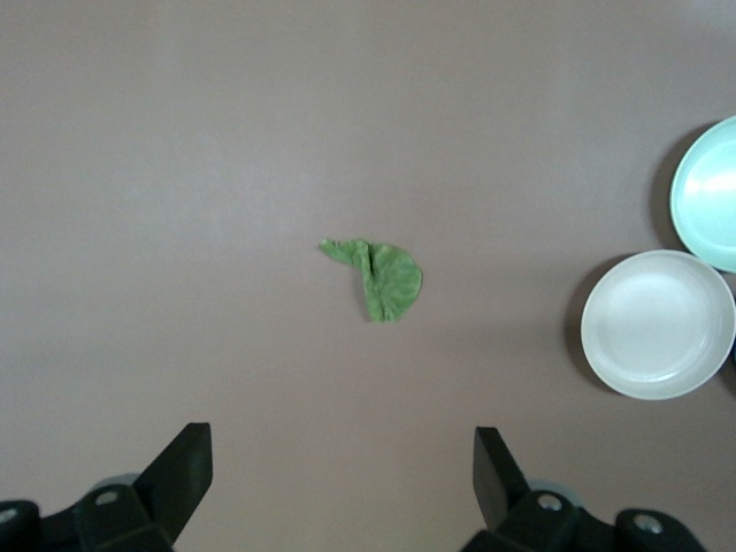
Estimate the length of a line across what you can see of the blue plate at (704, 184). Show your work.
Real span ≈ 15.5 cm
Edges: (703, 135), (703, 259)
Apparent span = 259 - 135 = 124 px
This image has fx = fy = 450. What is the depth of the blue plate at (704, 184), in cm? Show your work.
Distance = focal length · real span / apparent span = 450 · 15.5 / 124 = 56.2 cm
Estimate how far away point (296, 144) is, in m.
0.60
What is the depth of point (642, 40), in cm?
56.1
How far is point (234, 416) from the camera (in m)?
0.65
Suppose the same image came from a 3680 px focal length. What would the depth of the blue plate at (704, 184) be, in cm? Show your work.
Distance = focal length · real span / apparent span = 3680 · 15.5 / 124 = 460.0 cm
